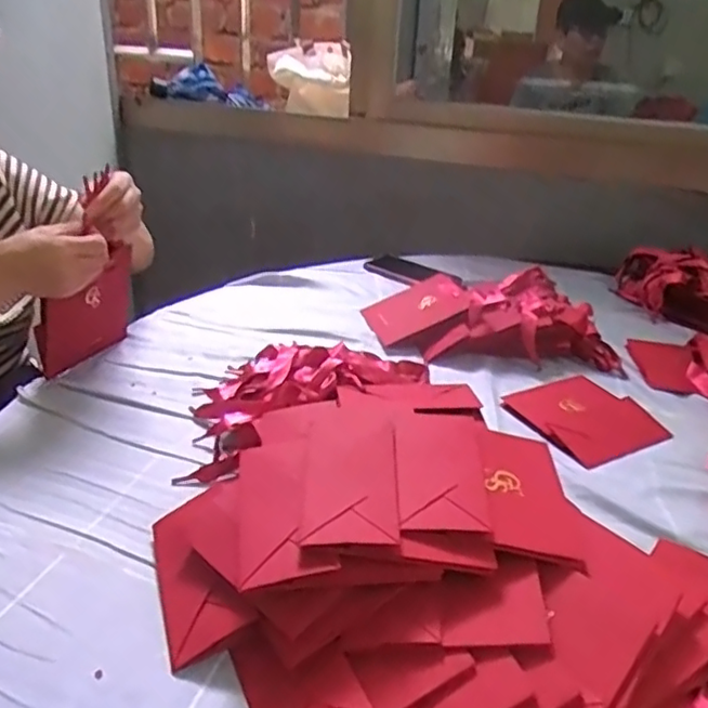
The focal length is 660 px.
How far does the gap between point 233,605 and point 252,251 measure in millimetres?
1117

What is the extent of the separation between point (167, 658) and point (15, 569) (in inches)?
6.02

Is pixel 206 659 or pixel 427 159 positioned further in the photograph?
pixel 427 159

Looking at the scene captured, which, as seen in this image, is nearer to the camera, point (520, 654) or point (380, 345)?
point (520, 654)

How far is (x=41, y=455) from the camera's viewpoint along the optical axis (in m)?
0.653

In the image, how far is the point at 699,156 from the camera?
47.25 inches

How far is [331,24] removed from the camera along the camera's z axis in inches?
76.15

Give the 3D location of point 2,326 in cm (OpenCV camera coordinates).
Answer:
(-48.2, -3.8, 91.1)

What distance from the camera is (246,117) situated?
4.554 feet

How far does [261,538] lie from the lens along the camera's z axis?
0.473 metres

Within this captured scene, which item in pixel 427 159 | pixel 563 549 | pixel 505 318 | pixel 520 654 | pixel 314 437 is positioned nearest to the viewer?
pixel 520 654

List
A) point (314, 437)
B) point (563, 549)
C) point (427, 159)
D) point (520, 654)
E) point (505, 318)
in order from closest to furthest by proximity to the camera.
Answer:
1. point (520, 654)
2. point (563, 549)
3. point (314, 437)
4. point (505, 318)
5. point (427, 159)

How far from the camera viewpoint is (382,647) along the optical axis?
0.443 metres

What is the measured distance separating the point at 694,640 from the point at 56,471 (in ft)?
1.798

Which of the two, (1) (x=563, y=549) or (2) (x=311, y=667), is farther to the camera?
(1) (x=563, y=549)

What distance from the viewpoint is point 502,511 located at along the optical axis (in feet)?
1.661

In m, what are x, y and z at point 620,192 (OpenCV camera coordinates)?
(0.525, -0.318, 1.305)

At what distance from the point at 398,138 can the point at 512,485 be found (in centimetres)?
104.9

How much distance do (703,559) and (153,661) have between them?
0.462 meters

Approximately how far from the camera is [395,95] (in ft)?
4.418

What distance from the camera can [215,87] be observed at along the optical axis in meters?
1.547

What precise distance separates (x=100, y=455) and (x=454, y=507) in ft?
1.202

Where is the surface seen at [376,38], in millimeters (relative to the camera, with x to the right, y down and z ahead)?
(44, -620, 1304)
